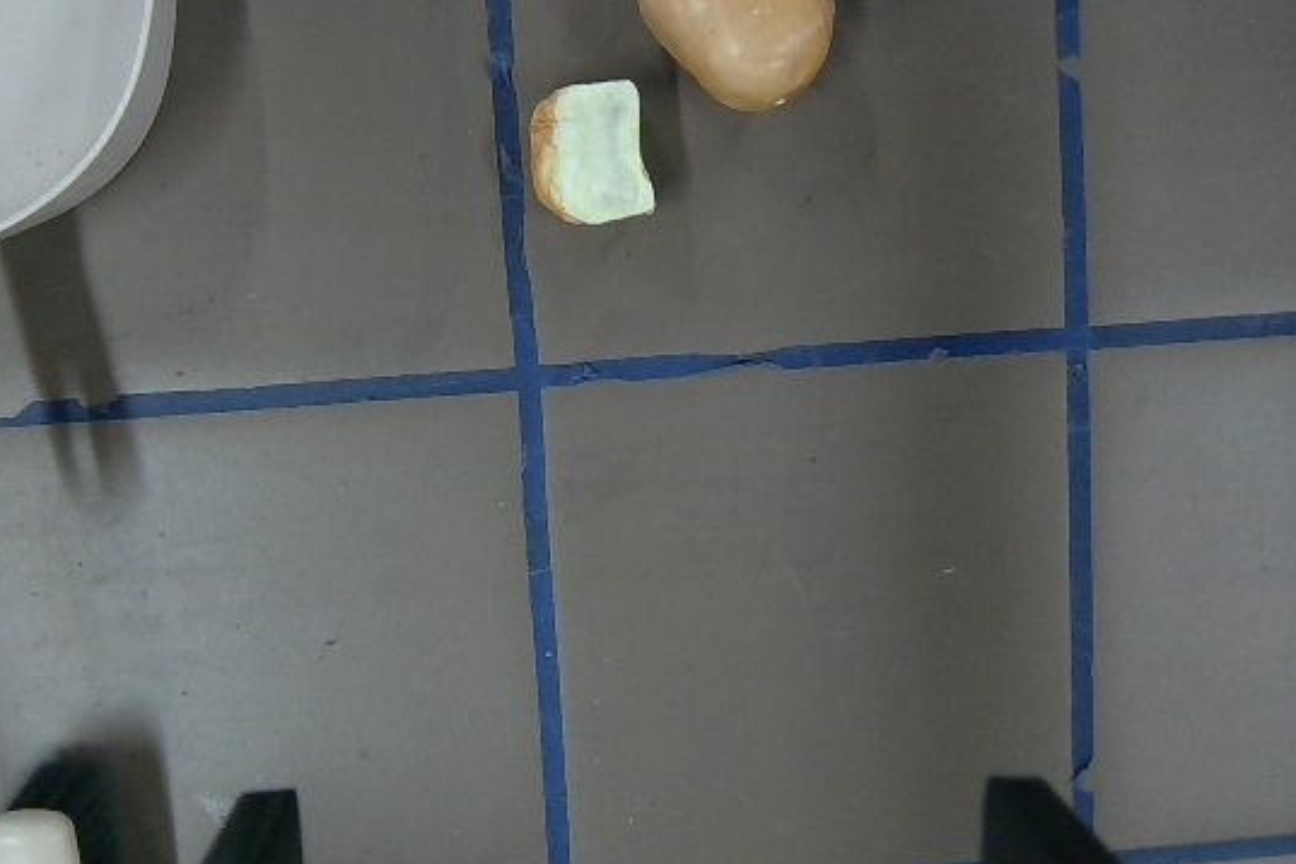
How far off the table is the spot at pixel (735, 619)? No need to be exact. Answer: Its height is 0 centimeters.
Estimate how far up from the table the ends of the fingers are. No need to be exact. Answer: The tips are 32 centimeters up.
